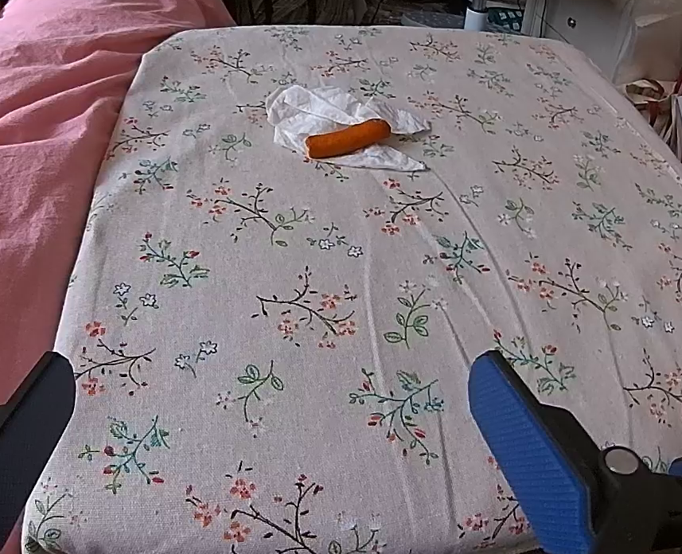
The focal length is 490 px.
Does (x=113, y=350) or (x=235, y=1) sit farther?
(x=235, y=1)

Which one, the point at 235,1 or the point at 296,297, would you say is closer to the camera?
the point at 296,297

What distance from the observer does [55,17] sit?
0.401m

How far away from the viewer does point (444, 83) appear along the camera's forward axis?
422 millimetres

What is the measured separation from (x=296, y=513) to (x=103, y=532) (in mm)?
83

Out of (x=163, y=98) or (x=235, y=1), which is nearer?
(x=163, y=98)

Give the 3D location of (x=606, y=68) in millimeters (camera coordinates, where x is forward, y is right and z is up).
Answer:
(875, 589, 418)

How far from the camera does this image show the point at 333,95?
1.192 ft

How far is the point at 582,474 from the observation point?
7.2cm

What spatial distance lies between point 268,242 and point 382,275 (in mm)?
70

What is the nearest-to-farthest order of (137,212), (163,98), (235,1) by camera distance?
(137,212) < (163,98) < (235,1)

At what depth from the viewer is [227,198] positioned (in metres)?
0.309

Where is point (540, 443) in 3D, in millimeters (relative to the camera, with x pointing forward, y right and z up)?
(84, 38, -32)

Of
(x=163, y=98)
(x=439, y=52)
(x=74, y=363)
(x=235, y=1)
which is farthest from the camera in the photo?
(x=235, y=1)

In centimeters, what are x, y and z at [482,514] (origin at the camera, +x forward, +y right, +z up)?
(19.3, 6.5, -10.5)

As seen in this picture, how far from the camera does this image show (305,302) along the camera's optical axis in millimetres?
262

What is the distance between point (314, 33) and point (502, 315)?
35.3 cm

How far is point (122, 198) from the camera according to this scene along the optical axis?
294 millimetres

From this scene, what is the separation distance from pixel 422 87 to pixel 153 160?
9.69 inches

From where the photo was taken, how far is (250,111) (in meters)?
0.373

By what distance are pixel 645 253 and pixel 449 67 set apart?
10.35 inches

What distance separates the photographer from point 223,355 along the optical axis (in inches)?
9.29

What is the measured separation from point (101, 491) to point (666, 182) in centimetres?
45.5
